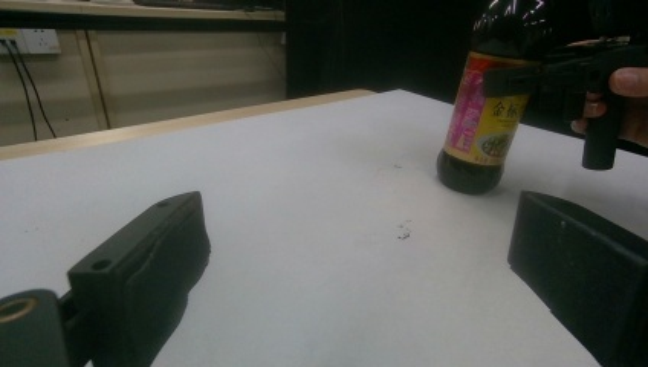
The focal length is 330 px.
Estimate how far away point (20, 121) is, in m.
1.158
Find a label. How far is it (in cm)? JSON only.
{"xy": [485, 121], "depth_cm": 30.0}
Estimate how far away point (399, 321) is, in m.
0.194
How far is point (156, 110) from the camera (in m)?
1.495
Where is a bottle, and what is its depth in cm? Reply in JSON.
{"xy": [511, 42], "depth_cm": 26.8}
